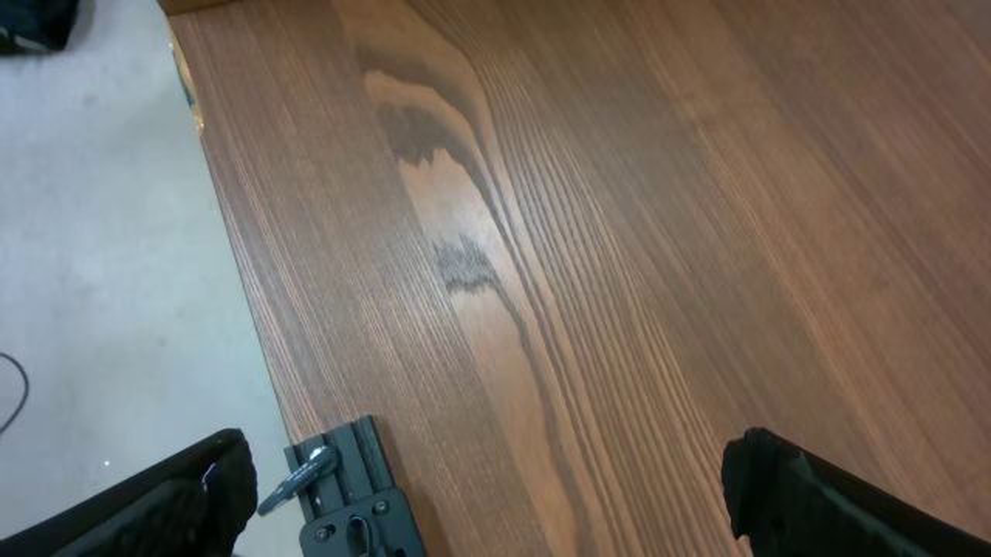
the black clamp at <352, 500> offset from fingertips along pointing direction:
16.5cm
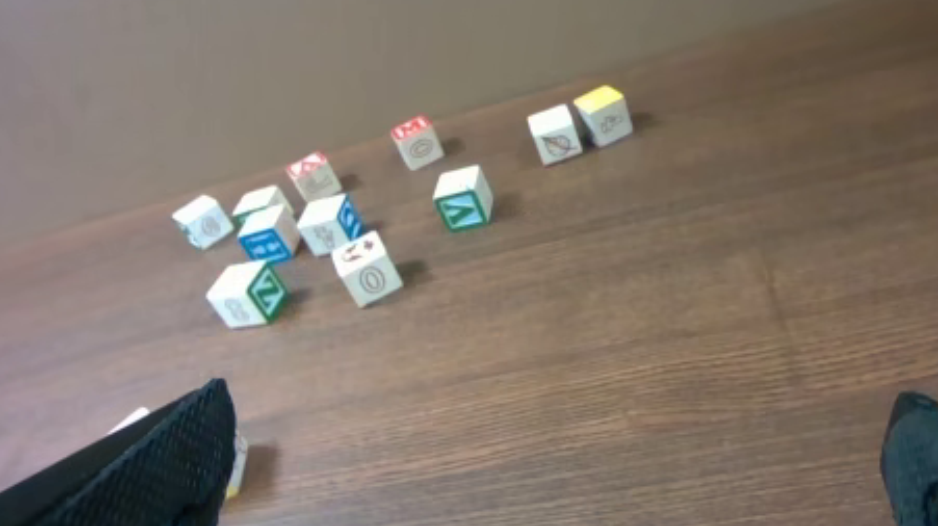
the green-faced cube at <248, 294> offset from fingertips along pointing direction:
27.6cm
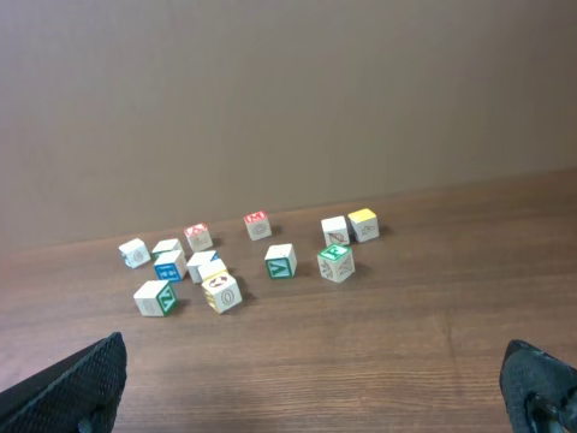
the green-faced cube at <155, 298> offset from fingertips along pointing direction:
28.3cm
